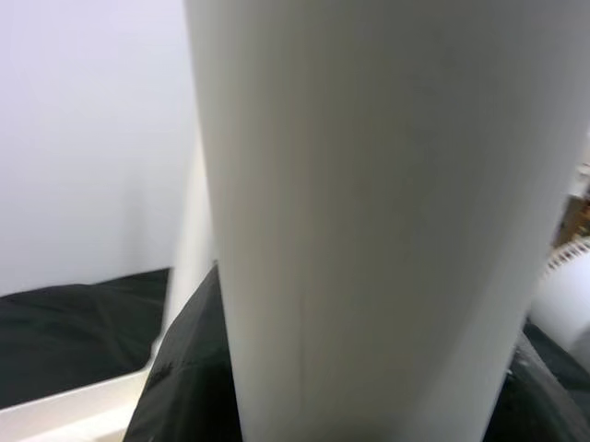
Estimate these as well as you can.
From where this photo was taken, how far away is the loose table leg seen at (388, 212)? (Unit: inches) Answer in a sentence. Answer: The loose table leg seen at (388, 212) lies at roughly 1.9 inches from the camera.
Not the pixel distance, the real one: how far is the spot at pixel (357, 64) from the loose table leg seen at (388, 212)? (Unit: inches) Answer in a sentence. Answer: The 3D distance between the spot at pixel (357, 64) and the loose table leg seen at (388, 212) comes to 0.7 inches.
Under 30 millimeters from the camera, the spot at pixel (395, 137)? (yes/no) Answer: no
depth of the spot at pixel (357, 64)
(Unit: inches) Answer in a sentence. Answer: The distance from the camera to the spot at pixel (357, 64) is 1.7 inches.
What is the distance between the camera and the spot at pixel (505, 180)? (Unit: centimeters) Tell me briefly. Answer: The depth of the spot at pixel (505, 180) is 4.9 centimeters.
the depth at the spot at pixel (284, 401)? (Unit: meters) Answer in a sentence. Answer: The distance between the lens and the spot at pixel (284, 401) is 0.061 meters.
